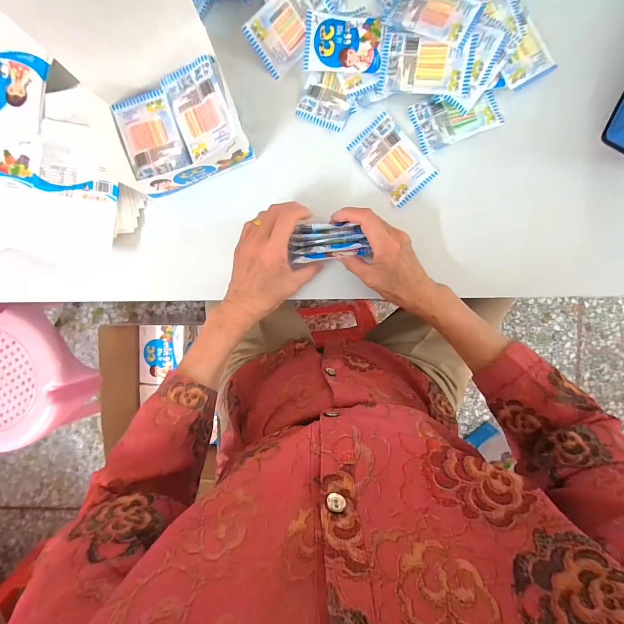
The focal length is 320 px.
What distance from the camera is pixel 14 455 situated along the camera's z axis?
111.7 cm

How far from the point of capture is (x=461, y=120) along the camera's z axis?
0.390 meters

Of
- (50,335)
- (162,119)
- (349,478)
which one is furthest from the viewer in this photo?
(50,335)

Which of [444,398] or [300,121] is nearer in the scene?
[300,121]

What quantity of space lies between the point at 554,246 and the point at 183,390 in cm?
55.9

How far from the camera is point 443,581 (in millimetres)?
185

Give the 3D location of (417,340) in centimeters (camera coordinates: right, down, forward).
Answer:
(17.8, 4.9, 53.7)

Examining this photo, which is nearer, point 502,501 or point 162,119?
point 502,501

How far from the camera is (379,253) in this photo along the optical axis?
34.1 centimetres

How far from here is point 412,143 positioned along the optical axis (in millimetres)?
399

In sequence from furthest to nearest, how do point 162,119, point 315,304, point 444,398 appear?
point 315,304 → point 444,398 → point 162,119

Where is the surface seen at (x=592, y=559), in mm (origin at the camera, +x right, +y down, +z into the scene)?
(149, 131, 169)

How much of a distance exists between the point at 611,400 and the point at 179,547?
1469 millimetres

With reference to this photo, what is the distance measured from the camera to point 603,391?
111.1cm

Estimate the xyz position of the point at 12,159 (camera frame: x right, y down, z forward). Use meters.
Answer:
(-0.364, -0.185, 0.387)

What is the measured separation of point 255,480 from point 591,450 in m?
0.281

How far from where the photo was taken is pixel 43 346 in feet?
2.203

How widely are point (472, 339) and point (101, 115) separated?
19.39 inches

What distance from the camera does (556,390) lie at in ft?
1.006

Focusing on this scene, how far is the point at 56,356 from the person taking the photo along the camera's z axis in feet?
2.223

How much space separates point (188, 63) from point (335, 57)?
17.2 centimetres

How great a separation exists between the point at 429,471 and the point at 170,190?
1.341ft

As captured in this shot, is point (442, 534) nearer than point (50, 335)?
Yes
